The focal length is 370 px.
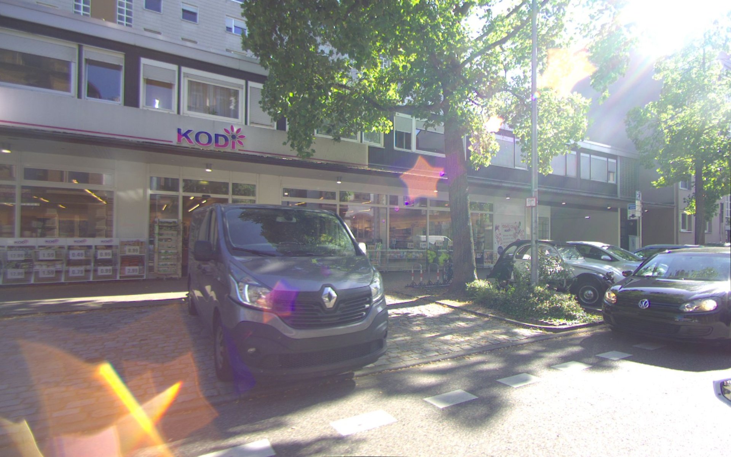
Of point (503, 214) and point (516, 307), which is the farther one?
point (503, 214)

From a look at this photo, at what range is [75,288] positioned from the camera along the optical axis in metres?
8.87

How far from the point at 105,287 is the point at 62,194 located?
19.4m

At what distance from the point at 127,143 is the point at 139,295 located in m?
3.86

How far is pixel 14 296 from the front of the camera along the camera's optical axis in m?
7.73

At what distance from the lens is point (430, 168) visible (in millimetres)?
17013

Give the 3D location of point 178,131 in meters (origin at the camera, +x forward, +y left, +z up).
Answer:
(9.96, 5.03, 2.53)

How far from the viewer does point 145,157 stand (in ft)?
36.7

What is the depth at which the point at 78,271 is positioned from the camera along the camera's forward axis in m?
10.0

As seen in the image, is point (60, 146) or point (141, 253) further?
point (141, 253)

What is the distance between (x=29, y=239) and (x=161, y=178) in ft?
14.2

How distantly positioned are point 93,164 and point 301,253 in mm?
9653

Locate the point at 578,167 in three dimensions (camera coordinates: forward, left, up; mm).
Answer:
(23059, -12919, 3764)

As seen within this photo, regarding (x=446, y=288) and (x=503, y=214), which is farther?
(x=503, y=214)

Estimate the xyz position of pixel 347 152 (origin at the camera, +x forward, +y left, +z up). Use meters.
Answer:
(12.59, 0.70, 2.53)

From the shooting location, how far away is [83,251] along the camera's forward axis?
33.4 ft

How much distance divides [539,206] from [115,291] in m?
20.0

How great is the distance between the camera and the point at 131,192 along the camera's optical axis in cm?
1121

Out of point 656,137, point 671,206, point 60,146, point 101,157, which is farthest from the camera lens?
point 671,206

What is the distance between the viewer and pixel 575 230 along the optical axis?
89.9 ft

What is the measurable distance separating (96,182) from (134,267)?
103 inches

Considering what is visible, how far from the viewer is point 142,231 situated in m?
11.3

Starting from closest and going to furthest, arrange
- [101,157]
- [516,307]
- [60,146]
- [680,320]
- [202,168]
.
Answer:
[680,320] → [516,307] → [60,146] → [101,157] → [202,168]
